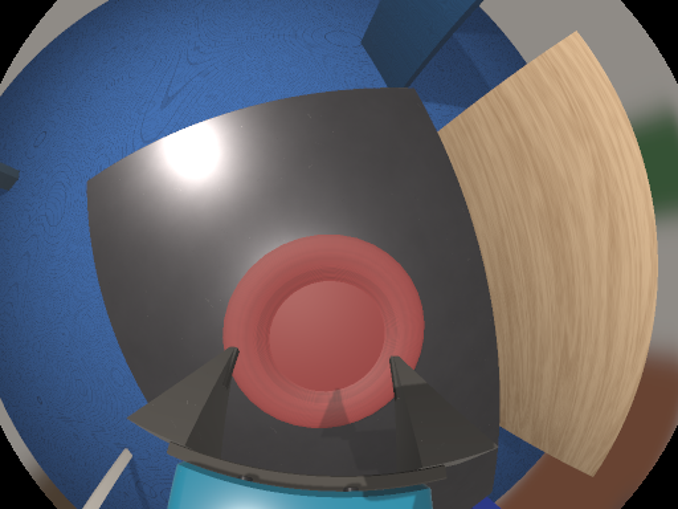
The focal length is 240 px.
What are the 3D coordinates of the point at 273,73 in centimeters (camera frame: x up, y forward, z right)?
(114.4, 114.9, -41.5)

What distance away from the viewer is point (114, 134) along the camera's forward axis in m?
0.880

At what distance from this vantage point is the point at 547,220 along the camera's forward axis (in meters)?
0.371

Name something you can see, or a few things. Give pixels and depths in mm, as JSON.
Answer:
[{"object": "plate", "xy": [322, 330], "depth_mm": 263}]

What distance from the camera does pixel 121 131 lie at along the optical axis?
0.894 m

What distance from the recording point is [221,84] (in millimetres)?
1069

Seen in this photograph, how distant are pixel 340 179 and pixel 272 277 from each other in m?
0.143

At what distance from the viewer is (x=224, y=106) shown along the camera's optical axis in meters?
1.074

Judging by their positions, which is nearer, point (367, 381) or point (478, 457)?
point (367, 381)

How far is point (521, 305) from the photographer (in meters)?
0.503

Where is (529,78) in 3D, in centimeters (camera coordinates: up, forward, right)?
(35.4, 26.9, 38.3)

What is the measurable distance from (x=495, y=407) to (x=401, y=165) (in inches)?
19.76

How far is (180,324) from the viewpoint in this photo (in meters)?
0.226

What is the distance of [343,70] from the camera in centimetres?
126.3

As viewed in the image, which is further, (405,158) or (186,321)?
(405,158)

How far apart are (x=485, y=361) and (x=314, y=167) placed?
413mm

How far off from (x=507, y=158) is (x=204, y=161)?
593 millimetres

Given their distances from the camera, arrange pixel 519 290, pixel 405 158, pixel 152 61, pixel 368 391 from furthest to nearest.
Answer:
pixel 152 61 → pixel 519 290 → pixel 405 158 → pixel 368 391
